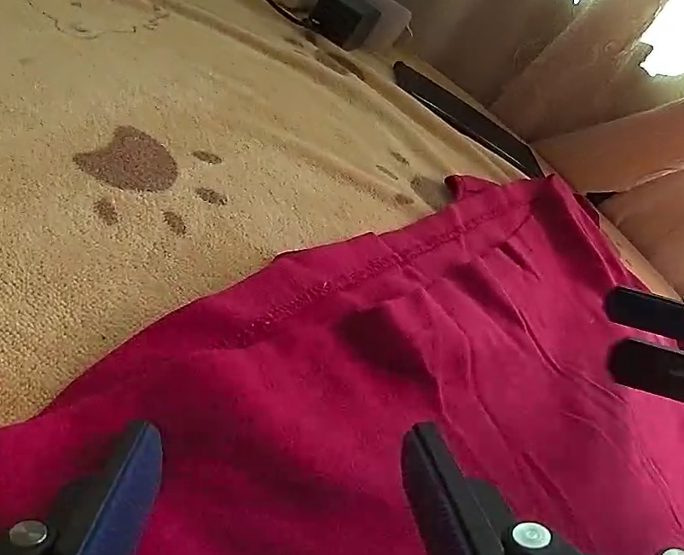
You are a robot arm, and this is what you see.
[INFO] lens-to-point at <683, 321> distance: 23 cm
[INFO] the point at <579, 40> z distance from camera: 44 cm
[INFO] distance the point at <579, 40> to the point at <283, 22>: 29 cm
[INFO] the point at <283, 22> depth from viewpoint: 38 cm
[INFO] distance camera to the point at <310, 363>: 16 cm
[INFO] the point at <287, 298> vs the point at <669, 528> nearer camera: the point at <287, 298>
